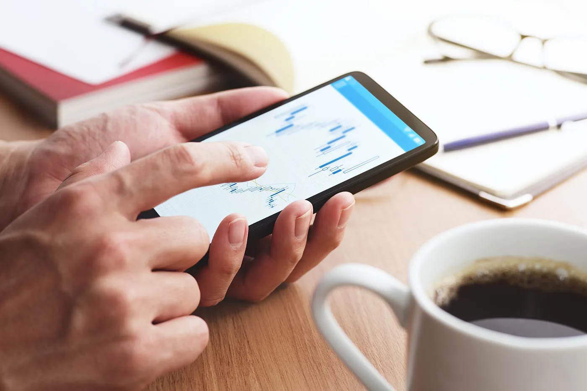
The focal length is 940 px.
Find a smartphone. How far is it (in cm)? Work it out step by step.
Pixel: (310, 152)
Edge pixels: (139, 217), (409, 112)
Span in the image = √((409 − 139)² + (217 − 112)²) = 290 px
Actual span ≈ 13.5 cm
Depth = focal length × actual span / span in the image = 940 × 13.5 / 290 = 43.8 cm
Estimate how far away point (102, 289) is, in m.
0.35
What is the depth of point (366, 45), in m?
0.60
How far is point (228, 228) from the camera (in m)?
0.38
